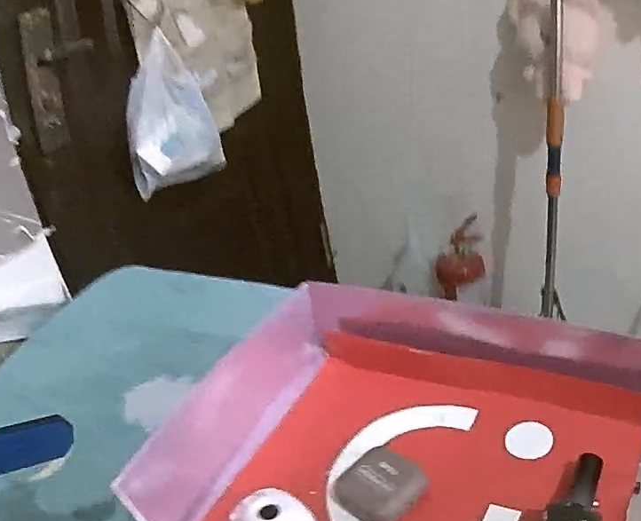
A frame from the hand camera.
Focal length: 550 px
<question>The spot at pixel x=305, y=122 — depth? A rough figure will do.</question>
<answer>Close to 59 in.</answer>
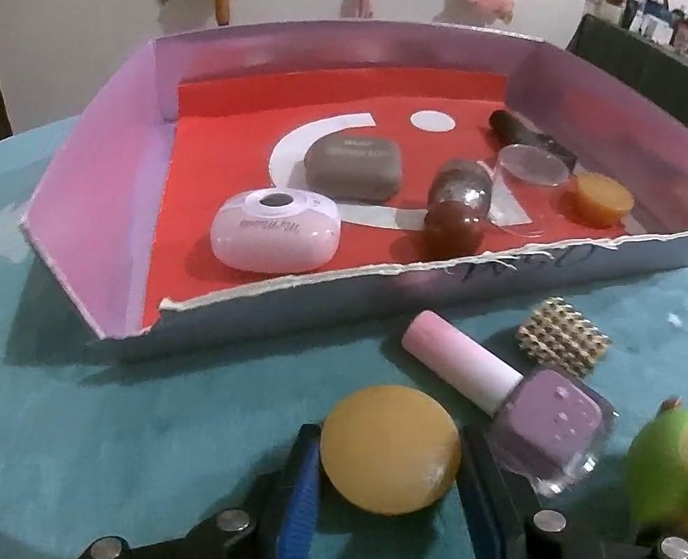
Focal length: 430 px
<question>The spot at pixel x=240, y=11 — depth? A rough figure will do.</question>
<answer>Close to 39 in.</answer>
